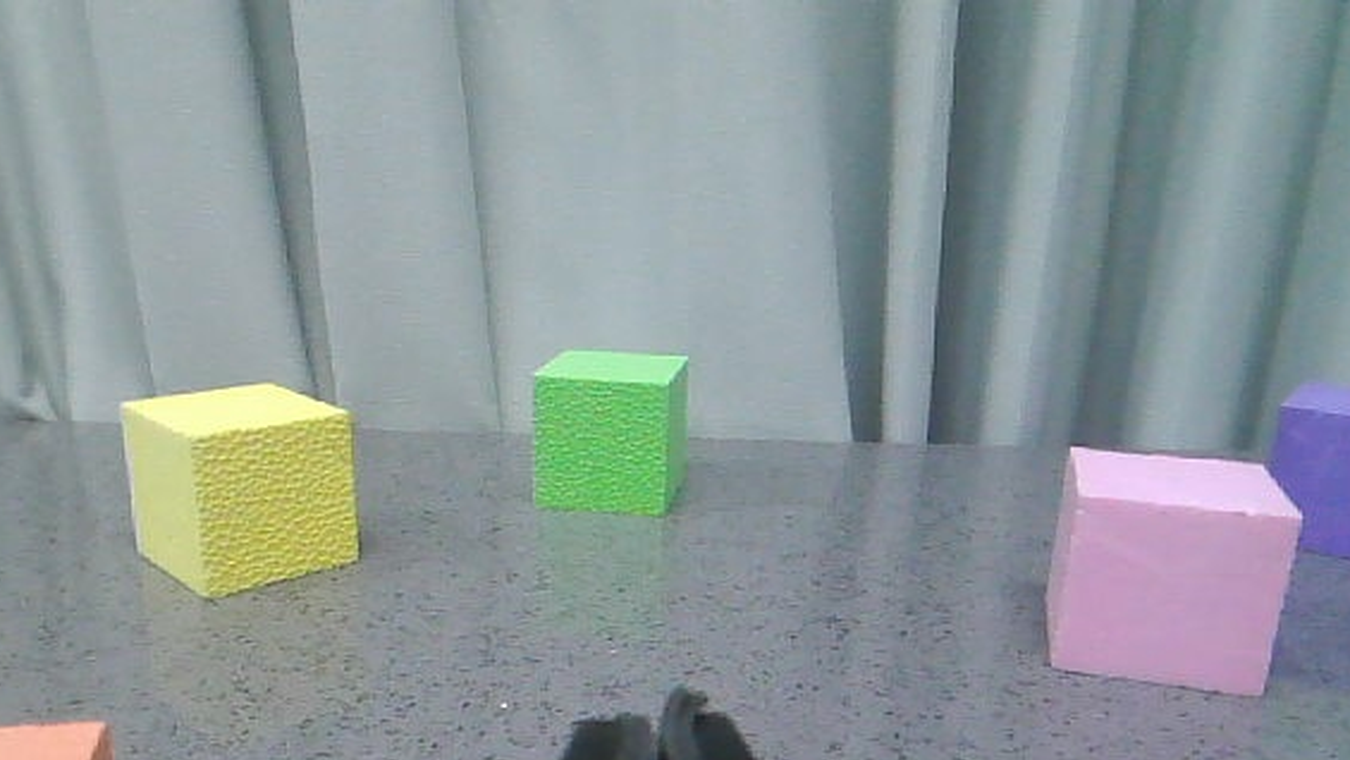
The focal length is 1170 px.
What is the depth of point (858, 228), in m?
0.634
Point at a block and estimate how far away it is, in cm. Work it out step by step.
Pixel: (244, 503)
Opposite edges: (131, 502), (352, 477)
Size in pixels = √((352 − 131)² + (502 − 477)²) = 222 px
True size ≈ 8.4 cm
Distance from the camera = focal length × true size / size in pixels = 1170 × 8.4 / 222 = 44.3 cm
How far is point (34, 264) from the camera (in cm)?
63.8
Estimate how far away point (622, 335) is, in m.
0.642
